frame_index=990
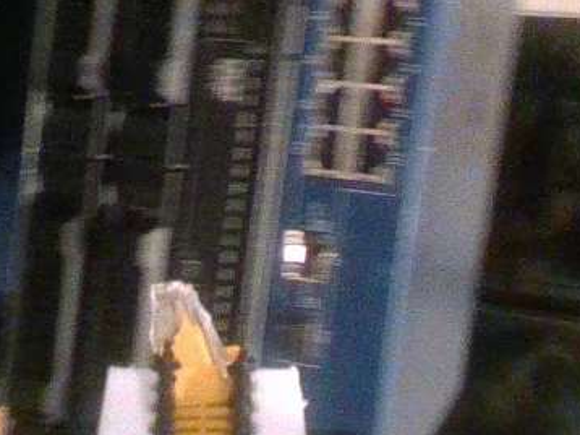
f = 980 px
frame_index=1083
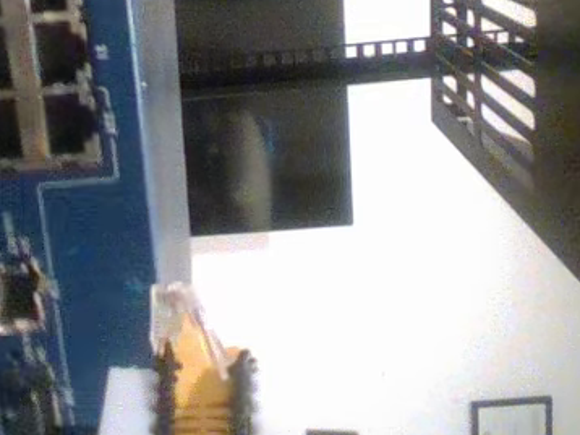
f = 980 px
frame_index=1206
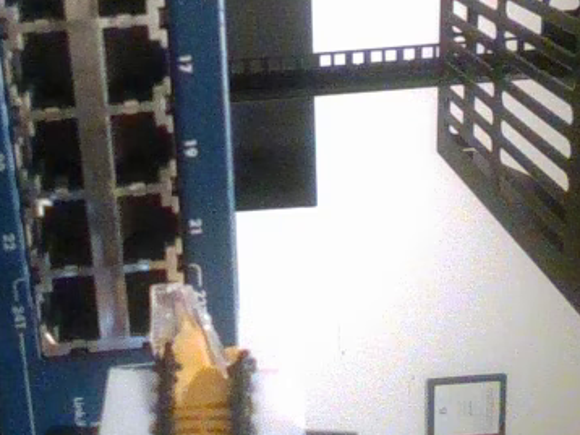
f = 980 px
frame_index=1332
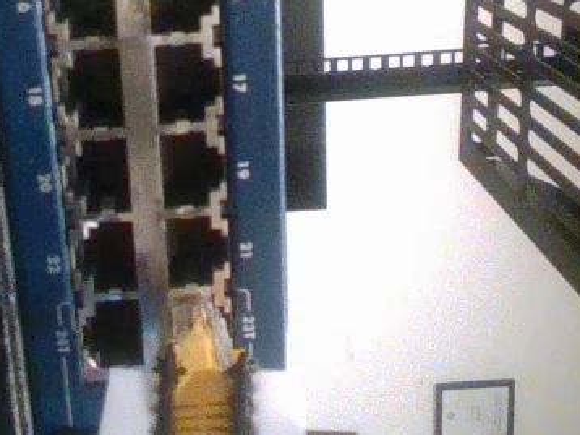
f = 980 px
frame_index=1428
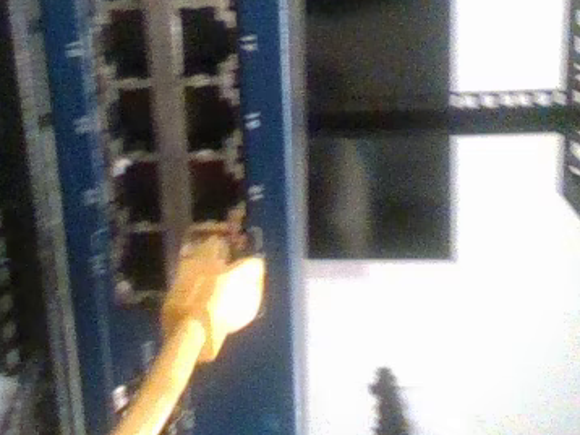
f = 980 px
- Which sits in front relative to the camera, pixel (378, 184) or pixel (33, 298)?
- Pixel (33, 298)
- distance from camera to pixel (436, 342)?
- 393.3 cm
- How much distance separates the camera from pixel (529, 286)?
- 383.6 cm
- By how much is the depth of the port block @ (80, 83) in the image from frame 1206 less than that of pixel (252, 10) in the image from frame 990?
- 15.3 cm
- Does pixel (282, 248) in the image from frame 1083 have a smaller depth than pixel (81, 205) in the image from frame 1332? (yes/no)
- No
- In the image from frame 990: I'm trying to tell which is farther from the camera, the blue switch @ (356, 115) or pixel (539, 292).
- Pixel (539, 292)
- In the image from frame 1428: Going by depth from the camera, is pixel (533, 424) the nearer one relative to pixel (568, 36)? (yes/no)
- No
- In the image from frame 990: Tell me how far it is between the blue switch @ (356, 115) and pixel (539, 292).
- 76.8 cm
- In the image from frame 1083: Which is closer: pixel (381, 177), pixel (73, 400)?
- Pixel (73, 400)
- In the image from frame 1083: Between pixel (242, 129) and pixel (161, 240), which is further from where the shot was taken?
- Pixel (242, 129)
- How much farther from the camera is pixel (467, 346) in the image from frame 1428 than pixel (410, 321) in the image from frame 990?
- 359.2 cm
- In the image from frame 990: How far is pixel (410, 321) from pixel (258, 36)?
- 11.0 cm
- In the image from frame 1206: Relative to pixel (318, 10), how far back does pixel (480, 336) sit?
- 125.4 cm
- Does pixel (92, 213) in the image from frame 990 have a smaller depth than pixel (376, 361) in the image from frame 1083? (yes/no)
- Yes
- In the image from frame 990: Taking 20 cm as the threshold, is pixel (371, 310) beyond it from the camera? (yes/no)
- Yes
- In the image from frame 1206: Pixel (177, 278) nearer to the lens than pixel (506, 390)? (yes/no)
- Yes
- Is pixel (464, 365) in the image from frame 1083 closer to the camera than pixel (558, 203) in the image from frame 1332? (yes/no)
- No
